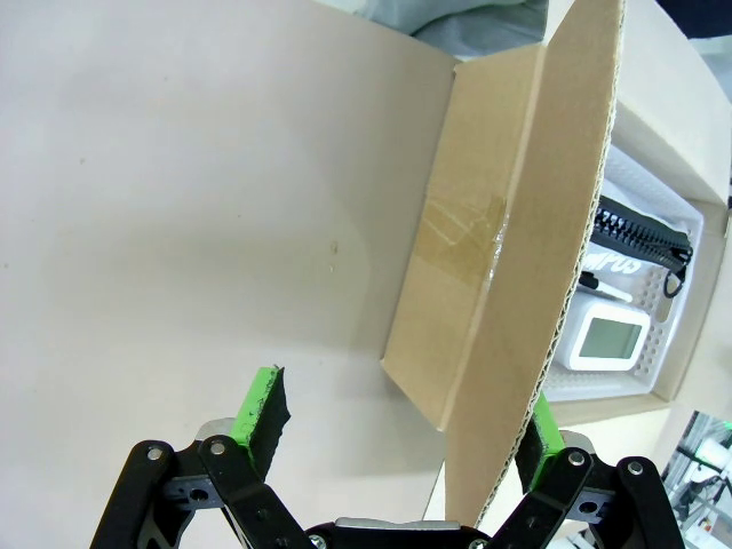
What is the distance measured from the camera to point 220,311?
0.934 ft

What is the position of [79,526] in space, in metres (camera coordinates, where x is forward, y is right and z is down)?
(0.281, -0.277, 0.238)

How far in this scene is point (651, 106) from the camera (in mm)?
257

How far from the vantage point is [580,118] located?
12.0 centimetres

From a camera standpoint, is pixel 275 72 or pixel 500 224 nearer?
pixel 500 224

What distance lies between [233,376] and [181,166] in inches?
6.26

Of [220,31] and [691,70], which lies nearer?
[220,31]

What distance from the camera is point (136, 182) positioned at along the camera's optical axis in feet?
0.794

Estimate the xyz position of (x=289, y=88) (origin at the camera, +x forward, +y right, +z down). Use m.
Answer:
(0.260, -0.052, -0.131)

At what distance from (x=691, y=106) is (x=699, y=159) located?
52mm

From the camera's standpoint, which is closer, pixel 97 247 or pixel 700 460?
pixel 97 247

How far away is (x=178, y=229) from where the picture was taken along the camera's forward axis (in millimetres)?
260

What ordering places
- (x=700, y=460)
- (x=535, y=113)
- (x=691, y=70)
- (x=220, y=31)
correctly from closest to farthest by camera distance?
(x=535, y=113), (x=220, y=31), (x=691, y=70), (x=700, y=460)

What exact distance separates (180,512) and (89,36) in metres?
0.287

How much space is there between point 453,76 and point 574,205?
0.229 meters

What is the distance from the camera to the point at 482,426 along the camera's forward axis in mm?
155

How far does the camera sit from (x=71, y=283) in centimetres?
24.1

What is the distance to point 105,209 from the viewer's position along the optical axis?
239mm

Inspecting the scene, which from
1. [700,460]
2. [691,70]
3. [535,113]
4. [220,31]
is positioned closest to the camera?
[535,113]

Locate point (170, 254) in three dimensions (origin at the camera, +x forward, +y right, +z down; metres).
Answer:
(0.263, -0.133, -0.018)

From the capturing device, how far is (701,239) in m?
0.379

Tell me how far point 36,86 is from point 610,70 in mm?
321

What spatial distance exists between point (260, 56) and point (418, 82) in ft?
0.390
